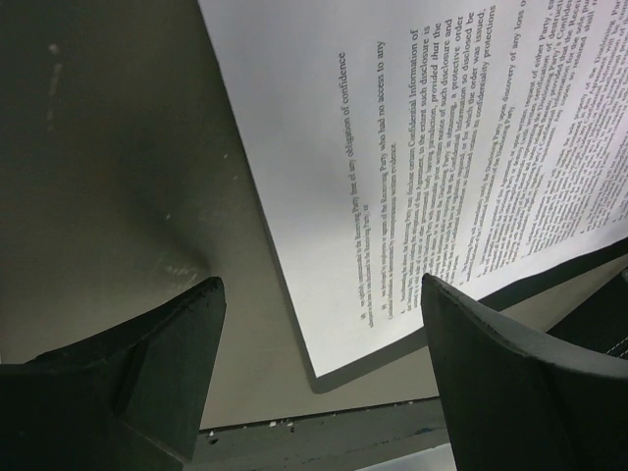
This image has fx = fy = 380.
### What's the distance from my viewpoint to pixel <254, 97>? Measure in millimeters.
114

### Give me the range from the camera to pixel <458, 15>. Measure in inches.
4.8

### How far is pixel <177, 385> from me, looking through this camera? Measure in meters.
0.101

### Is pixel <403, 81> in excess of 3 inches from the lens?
yes

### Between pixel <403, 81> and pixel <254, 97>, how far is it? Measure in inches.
2.1

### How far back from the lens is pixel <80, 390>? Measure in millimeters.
62

